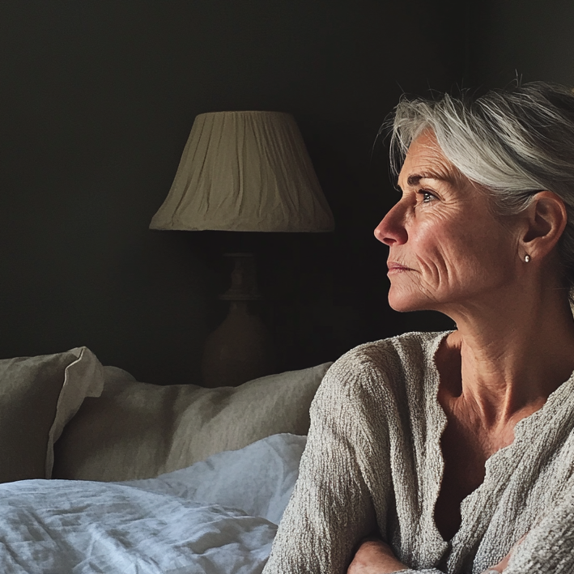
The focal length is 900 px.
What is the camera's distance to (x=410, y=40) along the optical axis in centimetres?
280

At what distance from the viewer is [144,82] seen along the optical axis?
2603 millimetres

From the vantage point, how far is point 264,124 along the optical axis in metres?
2.38

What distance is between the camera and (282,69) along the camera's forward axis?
2.72 m

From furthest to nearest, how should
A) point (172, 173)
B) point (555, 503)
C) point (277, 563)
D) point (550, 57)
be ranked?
point (172, 173) → point (550, 57) → point (277, 563) → point (555, 503)

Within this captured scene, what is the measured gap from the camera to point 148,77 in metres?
2.61

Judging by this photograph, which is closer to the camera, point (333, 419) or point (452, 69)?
point (333, 419)

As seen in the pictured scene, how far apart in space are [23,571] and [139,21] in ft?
6.00

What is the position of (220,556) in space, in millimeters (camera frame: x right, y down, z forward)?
(-89, 360, 1194)

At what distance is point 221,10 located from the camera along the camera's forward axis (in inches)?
105

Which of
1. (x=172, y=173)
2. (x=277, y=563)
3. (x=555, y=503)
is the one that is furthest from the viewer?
(x=172, y=173)

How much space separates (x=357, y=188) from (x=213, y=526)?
5.62ft

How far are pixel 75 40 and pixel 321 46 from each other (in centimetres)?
72

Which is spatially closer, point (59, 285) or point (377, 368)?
point (377, 368)

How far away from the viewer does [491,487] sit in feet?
3.31

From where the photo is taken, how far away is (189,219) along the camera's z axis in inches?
92.0

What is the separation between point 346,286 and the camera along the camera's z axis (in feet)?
9.28

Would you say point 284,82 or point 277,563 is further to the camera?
point 284,82

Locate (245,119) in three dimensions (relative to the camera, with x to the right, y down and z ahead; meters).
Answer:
(-0.11, -0.43, 2.37)

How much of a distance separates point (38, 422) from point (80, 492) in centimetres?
46

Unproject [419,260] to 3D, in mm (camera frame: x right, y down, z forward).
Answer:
(162, -33, 1095)

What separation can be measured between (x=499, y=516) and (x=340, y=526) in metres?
0.19

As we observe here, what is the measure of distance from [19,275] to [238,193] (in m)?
0.67
